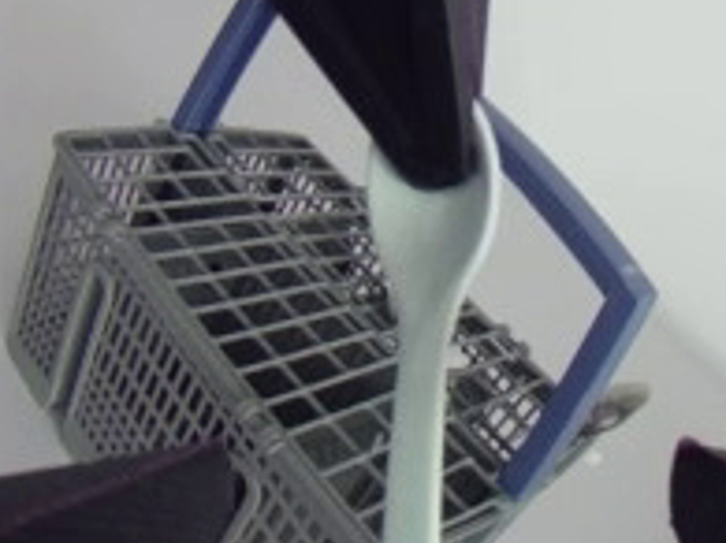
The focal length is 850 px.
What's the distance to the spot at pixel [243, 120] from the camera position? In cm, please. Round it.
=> Maybe 71 centimetres.
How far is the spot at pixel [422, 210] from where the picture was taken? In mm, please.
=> 140 millimetres or so.
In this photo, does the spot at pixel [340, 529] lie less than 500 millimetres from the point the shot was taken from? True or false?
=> true
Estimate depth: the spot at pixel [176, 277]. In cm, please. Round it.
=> Maybe 31 centimetres.
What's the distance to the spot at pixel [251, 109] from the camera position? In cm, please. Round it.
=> It's about 73 centimetres away.
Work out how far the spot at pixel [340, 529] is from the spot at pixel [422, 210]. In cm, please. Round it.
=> approx 14 centimetres
